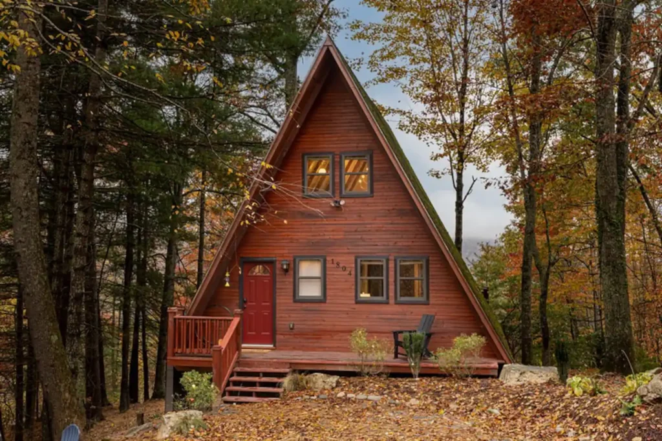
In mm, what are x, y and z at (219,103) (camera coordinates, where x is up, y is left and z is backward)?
(3102, 2965, -14086)

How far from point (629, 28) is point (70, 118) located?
14.2 m

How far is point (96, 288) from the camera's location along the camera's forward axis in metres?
18.0

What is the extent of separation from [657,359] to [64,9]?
24264 millimetres

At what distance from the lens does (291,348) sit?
1419cm

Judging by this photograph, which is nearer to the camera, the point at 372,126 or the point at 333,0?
the point at 372,126

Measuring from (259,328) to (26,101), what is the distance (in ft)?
26.4

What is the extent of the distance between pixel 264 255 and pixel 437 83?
32.5ft

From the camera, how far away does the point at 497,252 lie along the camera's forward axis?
2250 cm

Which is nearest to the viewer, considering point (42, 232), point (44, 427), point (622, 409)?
point (622, 409)

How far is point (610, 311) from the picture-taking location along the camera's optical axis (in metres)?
11.7

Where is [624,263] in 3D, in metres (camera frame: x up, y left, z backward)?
(-0.96, -6.56, -11.86)

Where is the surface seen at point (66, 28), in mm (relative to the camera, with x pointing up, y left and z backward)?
(4636, 6387, -12812)

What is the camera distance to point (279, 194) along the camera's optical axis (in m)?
13.6

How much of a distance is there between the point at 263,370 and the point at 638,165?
545 inches

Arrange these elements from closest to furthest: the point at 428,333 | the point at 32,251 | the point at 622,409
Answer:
the point at 622,409, the point at 32,251, the point at 428,333

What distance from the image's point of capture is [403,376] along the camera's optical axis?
13031 millimetres

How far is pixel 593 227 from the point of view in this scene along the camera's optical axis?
19203 millimetres

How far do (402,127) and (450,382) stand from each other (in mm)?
11596

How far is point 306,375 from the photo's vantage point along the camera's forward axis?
12438 mm

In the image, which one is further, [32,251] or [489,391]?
[489,391]

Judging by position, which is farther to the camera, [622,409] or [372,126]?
[372,126]

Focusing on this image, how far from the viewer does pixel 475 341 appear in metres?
12.4
